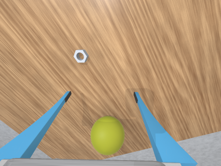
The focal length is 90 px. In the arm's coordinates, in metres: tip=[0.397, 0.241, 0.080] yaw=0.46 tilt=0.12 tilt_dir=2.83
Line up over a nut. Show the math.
Nut: pixel (77, 56)
Going straight down, the gripper lands at: (105, 84)
Offset right in the picture: about -0.045 m
Offset up in the picture: about 0.051 m
Picture right, in the arm's axes = (cos(yaw), sin(yaw)) = (cos(0.46), sin(0.46)) = (0.896, 0.444)
Picture up, in the arm's axes = (-sin(yaw), cos(yaw)) = (-0.444, 0.896)
Move = offset right * picture right + offset up * picture up = -0.045 * (0.896, 0.444) + 0.051 * (-0.444, 0.896) = (-0.063, 0.026) m
Target = tip + move = (0.397, 0.241) + (-0.063, 0.026) = (0.334, 0.267) m
Length of the move = sqrt((-0.063)^2 + 0.026^2) = 0.068 m
Lined up already (within 0.02 m)? 0.068 >= 0.02, so no
